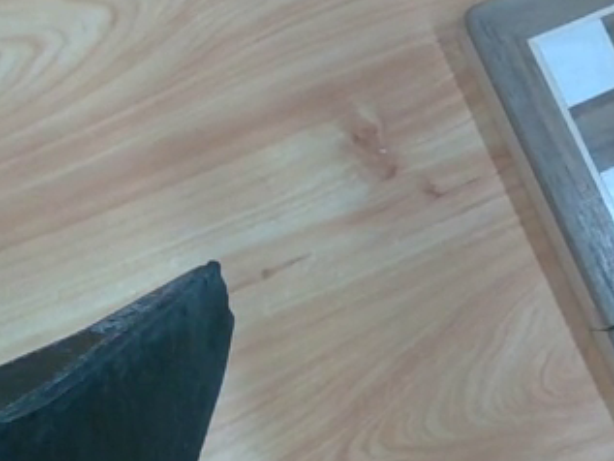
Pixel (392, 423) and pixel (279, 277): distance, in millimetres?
The distance is about 75 mm.
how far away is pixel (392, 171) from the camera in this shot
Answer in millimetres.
It's roughly 356 mm from the lens.
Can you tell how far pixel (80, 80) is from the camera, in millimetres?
Roughly 365 mm from the viewpoint.
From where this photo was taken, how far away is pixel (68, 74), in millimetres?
I'd say 366 mm.
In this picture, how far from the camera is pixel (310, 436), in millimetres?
347 mm or so.
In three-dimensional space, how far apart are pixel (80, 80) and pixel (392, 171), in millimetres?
Best guess: 133 mm.
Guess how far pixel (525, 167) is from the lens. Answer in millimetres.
It's roughly 336 mm from the lens.
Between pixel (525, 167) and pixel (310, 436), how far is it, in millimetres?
About 139 mm.
